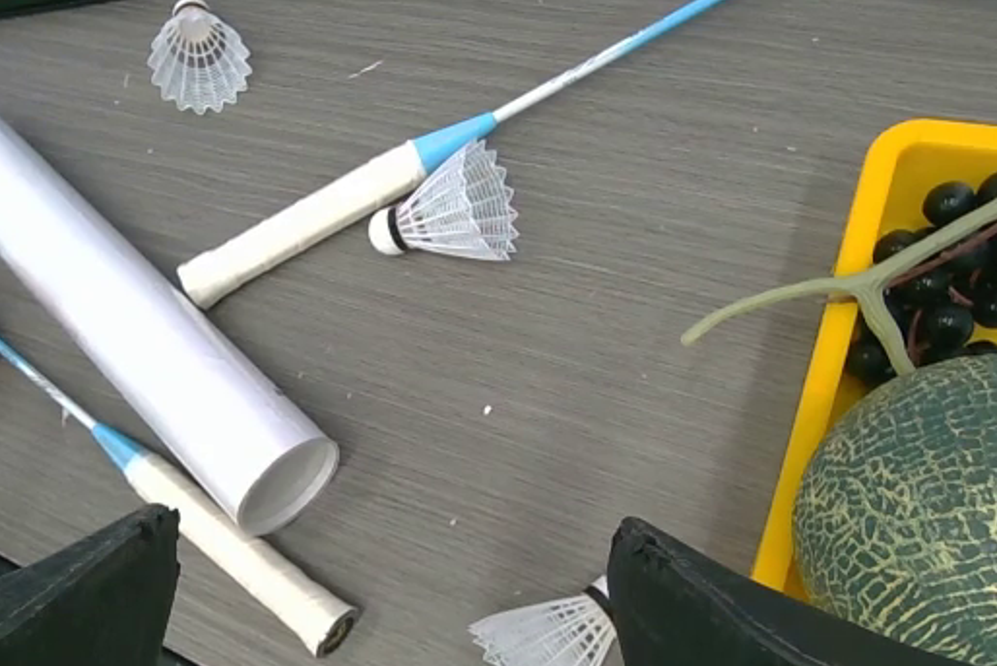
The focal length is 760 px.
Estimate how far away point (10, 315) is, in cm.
52.3
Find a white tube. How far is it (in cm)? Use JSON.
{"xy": [225, 422], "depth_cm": 38.3}
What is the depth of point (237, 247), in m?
0.448
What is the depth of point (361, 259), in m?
0.449
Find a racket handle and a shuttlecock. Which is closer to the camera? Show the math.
Racket handle: pixel (385, 179), depth ~ 42.9 cm
Shuttlecock: pixel (198, 55), depth ~ 48.5 cm
Depths: 42.9 < 48.5
Answer: racket handle
